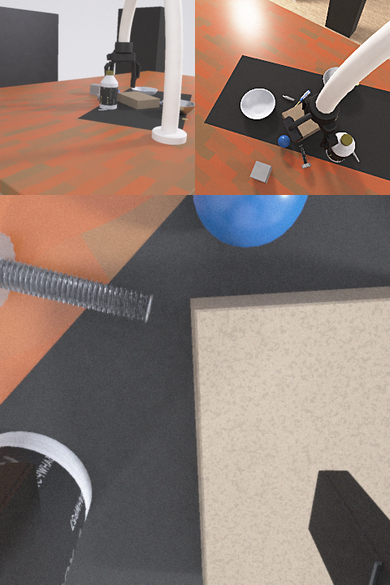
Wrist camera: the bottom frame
Hand cam up/down from the gripper's centerline for the bolt = up
required lateral move for the bolt = left
the bolt along-axis offset from fingertips = 45 millimetres
required lateral move for the box = right
gripper-frame up/down to the box = 17 millimetres up
camera range to the box = 146 millimetres
